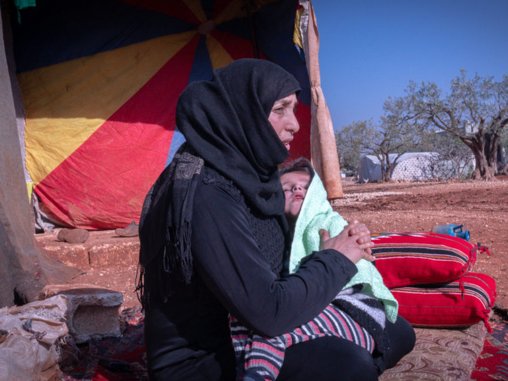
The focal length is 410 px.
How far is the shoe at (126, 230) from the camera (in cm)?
546.9
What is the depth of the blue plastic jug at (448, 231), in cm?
378.7
